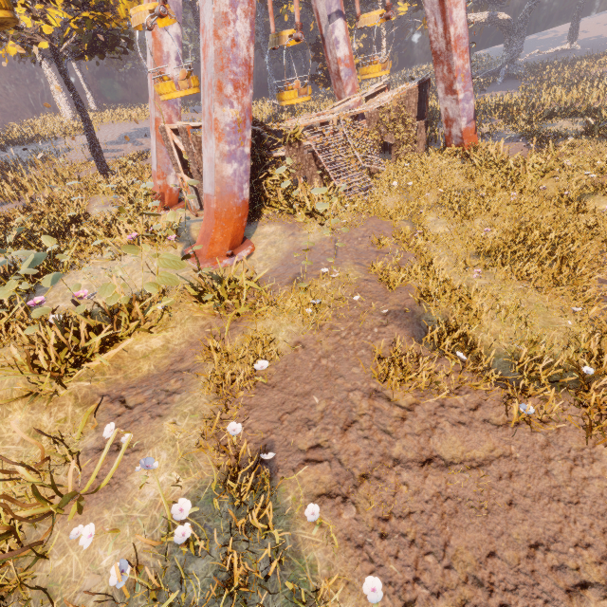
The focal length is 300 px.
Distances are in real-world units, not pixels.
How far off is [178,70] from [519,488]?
19.1 meters

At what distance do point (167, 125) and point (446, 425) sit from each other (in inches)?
595

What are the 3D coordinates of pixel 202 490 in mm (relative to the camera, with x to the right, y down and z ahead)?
(-1408, 2611, 4230)

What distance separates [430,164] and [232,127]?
11078 mm

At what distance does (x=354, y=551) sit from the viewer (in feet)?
11.8

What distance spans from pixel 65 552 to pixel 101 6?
2831 cm

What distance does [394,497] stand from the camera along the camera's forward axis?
409 cm

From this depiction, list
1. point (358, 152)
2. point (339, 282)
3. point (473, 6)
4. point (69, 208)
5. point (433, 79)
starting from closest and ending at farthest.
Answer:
1. point (339, 282)
2. point (358, 152)
3. point (69, 208)
4. point (473, 6)
5. point (433, 79)

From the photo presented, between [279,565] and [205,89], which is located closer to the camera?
[279,565]

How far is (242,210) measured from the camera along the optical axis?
34.8 ft

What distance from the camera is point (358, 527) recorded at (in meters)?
3.82

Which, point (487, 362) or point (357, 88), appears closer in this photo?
point (487, 362)

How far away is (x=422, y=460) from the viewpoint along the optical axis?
14.4 feet

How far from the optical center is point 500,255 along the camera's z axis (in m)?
8.66

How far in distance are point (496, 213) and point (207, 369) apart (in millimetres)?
10980

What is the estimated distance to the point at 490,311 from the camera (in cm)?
673

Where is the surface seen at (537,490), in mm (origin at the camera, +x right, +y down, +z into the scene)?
(3102, 2486, 4027)

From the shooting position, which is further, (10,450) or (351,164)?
(351,164)

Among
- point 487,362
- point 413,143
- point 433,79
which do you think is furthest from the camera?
point 433,79

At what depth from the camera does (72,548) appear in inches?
151

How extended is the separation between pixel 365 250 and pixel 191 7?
4639 cm

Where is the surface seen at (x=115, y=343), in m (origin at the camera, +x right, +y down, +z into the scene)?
(-4.54, 0.97, 7.32)

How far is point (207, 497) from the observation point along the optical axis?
4.15m
